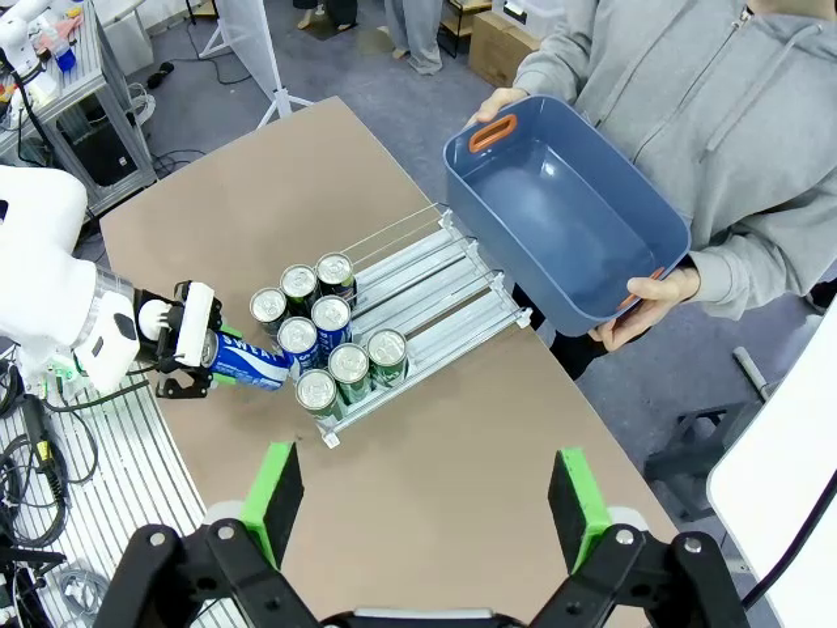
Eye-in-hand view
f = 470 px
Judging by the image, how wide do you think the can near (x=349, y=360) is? Just about 4.6 cm.
